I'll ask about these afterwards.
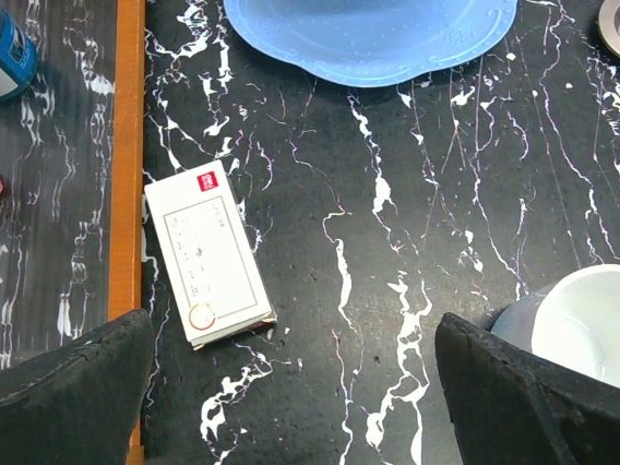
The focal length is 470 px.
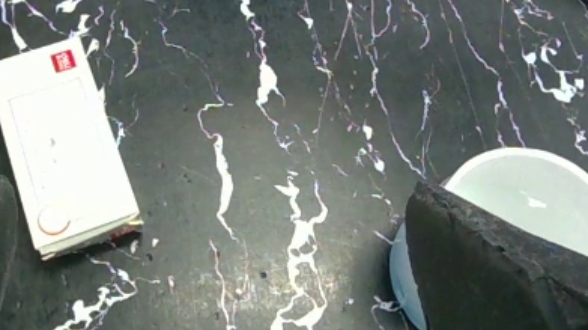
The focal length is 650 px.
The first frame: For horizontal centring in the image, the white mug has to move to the left.
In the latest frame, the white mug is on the right.
